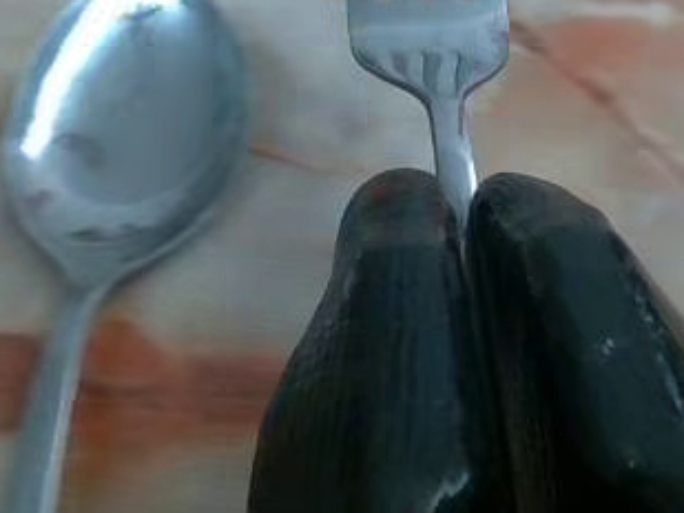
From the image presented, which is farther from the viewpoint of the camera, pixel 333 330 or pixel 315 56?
pixel 315 56

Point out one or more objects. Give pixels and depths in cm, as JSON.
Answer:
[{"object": "spoon", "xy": [114, 129], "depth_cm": 14.1}, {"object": "fork", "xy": [428, 29], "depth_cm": 13.4}]

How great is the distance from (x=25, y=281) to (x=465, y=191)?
0.07 meters

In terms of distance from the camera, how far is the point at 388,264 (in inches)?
2.99

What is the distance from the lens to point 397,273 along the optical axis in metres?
0.07

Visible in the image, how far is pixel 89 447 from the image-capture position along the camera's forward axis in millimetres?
125

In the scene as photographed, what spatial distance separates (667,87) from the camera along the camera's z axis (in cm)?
16.6

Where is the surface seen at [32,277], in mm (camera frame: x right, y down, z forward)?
(-48, 3, 142)

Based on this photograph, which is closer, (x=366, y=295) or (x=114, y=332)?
(x=366, y=295)

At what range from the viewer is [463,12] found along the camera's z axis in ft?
0.44

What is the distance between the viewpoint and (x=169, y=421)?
0.13 m

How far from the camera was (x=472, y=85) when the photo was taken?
13.0 cm

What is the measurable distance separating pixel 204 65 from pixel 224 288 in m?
0.04

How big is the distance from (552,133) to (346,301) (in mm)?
95

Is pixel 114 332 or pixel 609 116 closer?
pixel 114 332

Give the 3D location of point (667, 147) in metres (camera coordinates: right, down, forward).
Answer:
(0.058, -0.019, 0.157)

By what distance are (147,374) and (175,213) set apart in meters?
0.03

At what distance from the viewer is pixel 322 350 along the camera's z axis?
0.235 ft
